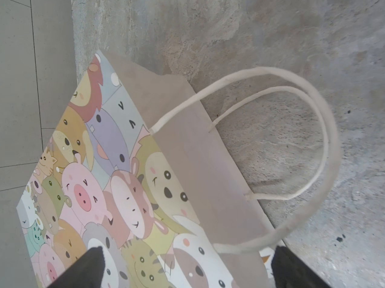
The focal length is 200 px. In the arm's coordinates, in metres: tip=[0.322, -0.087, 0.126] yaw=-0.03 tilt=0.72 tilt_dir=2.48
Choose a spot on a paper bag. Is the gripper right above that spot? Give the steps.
Paper bag: pixel (128, 198)
Where the gripper would land: (260, 188)
Error right in the image ~ -0.074 m
Error up in the image ~ 0.005 m, ignoring height (the point only appears below the landing spot because of the viewpoint)
Image right, in the arm's axes = (cos(yaw), sin(yaw)) = (cos(-0.03), sin(-0.03)) = (1.000, -0.030)
Image up, in the arm's axes = (-sin(yaw), cos(yaw)) = (0.030, 1.000)
Move = error right * image right + error up * image up = -0.074 * (1.000, -0.030) + 0.005 * (0.030, 1.000) = (-0.074, 0.007) m
New position = tip + move = (0.322, -0.087) + (-0.074, 0.007) = (0.248, -0.080) m
Distance to move = sqrt((-0.074)**2 + 0.007**2) = 0.074 m
Lined up (within 0.02 m)? 0.074 >= 0.02, so no
